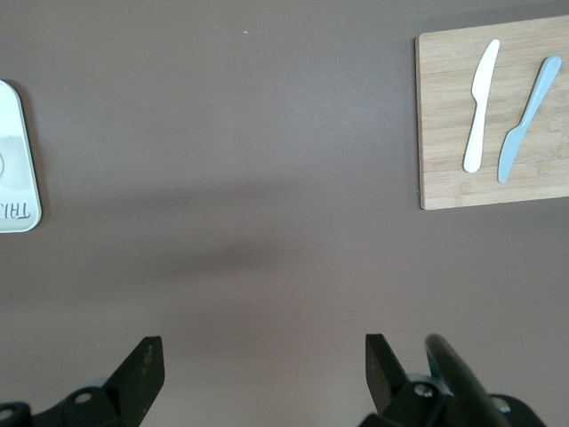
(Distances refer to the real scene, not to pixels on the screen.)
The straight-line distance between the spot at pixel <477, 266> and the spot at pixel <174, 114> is 504 millimeters.
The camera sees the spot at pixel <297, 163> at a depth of 497 millimeters.
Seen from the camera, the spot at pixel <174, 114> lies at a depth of 486 millimeters.
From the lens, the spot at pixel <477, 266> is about 523 millimeters away.
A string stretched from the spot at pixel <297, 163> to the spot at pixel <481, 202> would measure 269 millimeters.
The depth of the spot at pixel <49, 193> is 513 millimeters.
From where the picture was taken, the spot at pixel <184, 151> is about 496 millimeters away.
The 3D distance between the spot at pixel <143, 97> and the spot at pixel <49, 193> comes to 207 millimeters.
